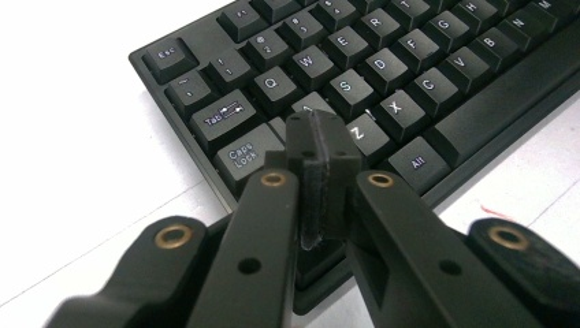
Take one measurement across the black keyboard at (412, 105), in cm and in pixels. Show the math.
Real size ≈ 16.3 cm
Edge pixels: (157, 105), (558, 105)
Size in the image = 558 - 157 = 401 px
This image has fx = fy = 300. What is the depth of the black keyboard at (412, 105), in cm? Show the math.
Depth = focal length × real size / size in the image = 300 × 16.3 / 401 = 12.2 cm
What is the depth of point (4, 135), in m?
0.133
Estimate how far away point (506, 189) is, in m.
0.120
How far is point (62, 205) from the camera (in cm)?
12.0
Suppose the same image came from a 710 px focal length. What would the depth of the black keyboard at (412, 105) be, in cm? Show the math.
Depth = focal length × real size / size in the image = 710 × 16.3 / 401 = 28.9 cm
